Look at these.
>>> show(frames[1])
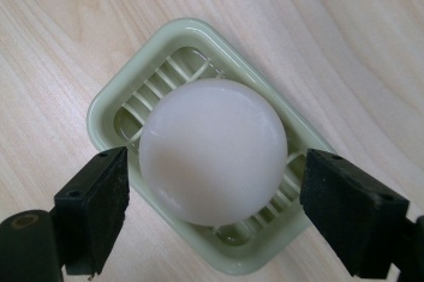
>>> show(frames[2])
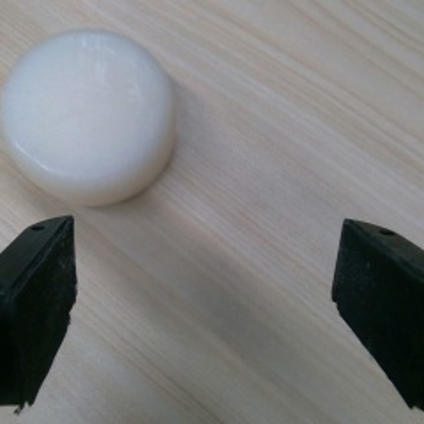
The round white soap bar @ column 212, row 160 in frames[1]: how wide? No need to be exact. That'd be about 6 cm.
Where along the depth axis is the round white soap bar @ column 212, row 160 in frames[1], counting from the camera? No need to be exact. I'd estimate 11 cm.
